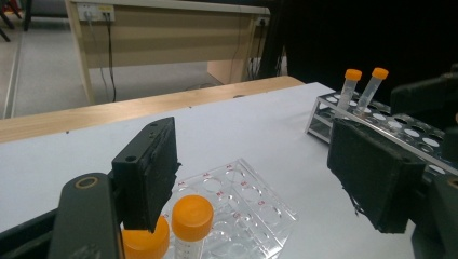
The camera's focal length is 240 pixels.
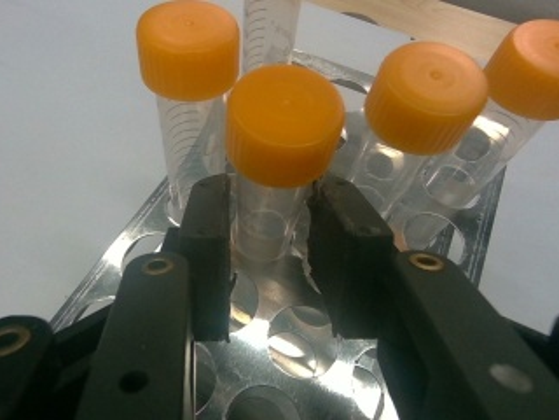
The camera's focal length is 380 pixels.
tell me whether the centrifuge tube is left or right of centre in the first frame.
Right
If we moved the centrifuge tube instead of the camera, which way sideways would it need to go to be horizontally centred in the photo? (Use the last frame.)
Right
